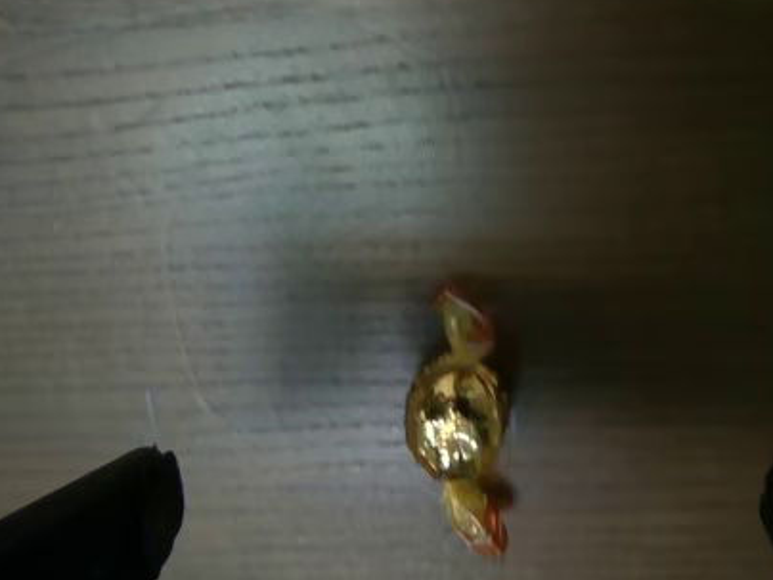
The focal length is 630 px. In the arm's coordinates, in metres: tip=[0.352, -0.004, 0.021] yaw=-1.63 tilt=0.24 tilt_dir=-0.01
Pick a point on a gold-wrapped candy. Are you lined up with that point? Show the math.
Gold-wrapped candy: pixel (458, 401)
Where the gripper would land: (483, 389)
Offset right in the image ≈ -0.005 m
Offset up in the image ≈ -0.002 m
Image right, in the arm's axes = (cos(yaw), sin(yaw)) = (cos(-1.63), sin(-1.63)) = (-0.059, -0.998)
Image up, in the arm's axes = (-sin(yaw), cos(yaw)) = (0.998, -0.059)
Move = offset right · image right + offset up · image up = -0.005 · (-0.059, -0.998) + (-0.002) · (0.998, -0.059) = (-0.002, 0.005) m
Goal = tip + move = (0.352, -0.004) + (-0.002, 0.005) = (0.350, 0.001) m
Length of the move = √((-0.002)² + 0.005²) = 0.005 m
Lined up (within 0.02 m)? 0.005 < 0.02, so yes
